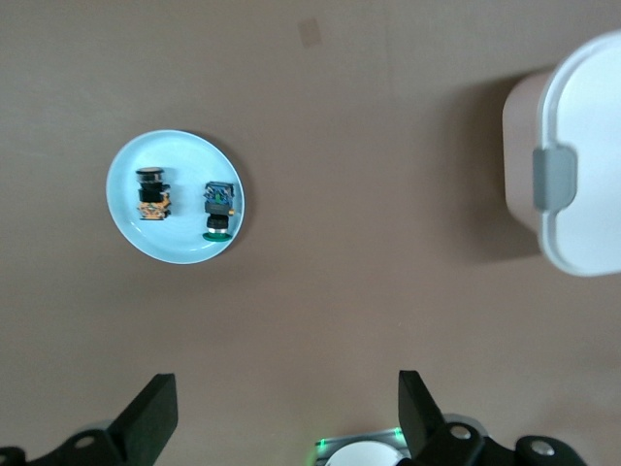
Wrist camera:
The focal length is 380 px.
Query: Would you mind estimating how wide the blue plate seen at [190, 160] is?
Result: Around 0.183m, I'd say.
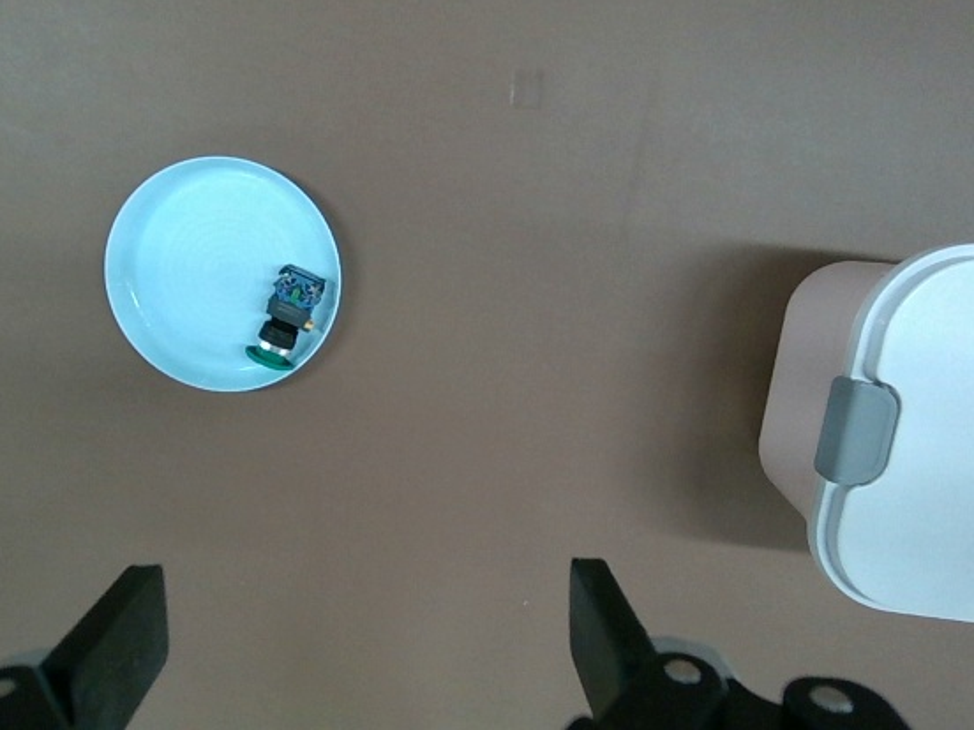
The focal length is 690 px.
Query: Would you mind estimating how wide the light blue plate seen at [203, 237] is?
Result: Around 0.184m, I'd say.
